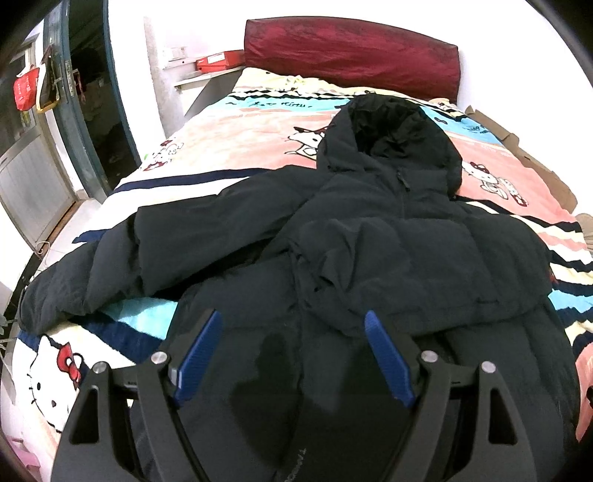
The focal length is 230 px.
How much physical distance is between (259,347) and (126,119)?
1407 mm

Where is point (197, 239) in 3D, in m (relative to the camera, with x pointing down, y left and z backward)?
(-0.011, 0.099, -0.220)

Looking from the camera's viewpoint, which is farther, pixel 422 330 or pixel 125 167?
pixel 125 167

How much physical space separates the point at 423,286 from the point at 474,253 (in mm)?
90

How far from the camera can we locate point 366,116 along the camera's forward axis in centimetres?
35.4

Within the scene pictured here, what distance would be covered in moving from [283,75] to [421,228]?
1409 mm

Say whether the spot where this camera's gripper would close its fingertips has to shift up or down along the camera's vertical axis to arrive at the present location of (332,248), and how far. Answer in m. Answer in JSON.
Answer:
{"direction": "up", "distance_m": 0.036}

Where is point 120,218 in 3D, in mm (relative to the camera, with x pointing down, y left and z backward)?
(-60, 336, -344)

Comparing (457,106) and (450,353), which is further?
(457,106)

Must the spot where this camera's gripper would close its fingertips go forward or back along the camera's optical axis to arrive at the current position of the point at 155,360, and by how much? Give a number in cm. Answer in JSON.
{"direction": "back", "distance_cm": 6.7}

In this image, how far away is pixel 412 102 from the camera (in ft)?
1.202

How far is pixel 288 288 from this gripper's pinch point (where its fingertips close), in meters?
0.078

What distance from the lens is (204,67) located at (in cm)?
98.5

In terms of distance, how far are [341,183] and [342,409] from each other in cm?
26.4

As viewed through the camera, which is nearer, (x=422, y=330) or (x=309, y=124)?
(x=422, y=330)

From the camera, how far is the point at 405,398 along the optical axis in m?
0.058

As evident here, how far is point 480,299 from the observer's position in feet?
0.523

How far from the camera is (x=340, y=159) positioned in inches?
12.99

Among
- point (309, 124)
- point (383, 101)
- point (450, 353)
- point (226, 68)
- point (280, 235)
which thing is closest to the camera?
point (450, 353)

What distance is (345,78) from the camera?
1.084 m

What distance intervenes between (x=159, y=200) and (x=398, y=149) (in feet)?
1.632

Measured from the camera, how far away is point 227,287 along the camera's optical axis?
20.6 centimetres

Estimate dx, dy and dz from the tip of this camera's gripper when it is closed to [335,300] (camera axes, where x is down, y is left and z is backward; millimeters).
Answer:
(5, -34, -45)

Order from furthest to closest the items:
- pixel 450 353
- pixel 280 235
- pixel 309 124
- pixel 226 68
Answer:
pixel 226 68, pixel 309 124, pixel 280 235, pixel 450 353

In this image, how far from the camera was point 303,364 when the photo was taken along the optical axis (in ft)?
0.483

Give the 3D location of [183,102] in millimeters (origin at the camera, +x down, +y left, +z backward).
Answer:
(-859, 641, -1001)

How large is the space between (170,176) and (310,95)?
87.7cm
